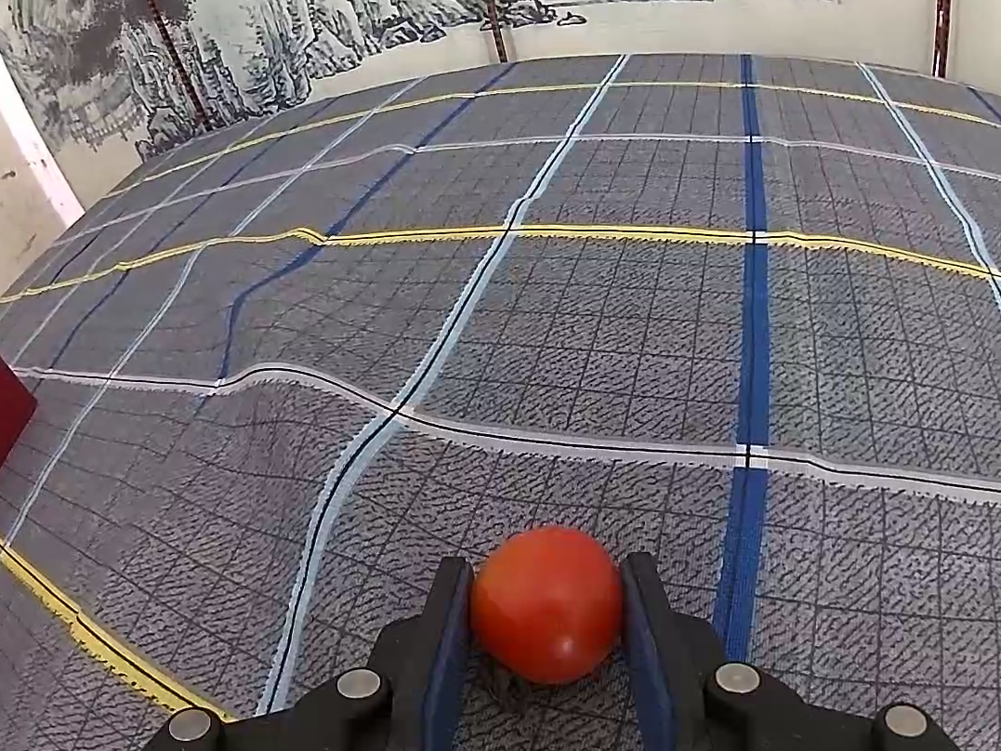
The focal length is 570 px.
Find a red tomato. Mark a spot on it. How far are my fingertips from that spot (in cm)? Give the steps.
Where the fingertips would meet: at (548, 585), depth ~ 12.9 cm
Red tomato: at (545, 599), depth ~ 10.3 cm
Forward = object depth - fingertip depth = 10.3 - 12.9 = -2.6 cm
Right of the fingertips ~ -0.1 cm
Down from the fingertips ~ -0.5 cm
Straight-line distance = sqrt(forward**2 + right**2 + down**2) = sqrt((-2.6)**2 + (-0.1)**2 + (-0.5)**2) = 2.6 cm
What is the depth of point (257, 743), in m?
0.067
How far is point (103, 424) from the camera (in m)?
0.217
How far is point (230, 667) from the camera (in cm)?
12.7
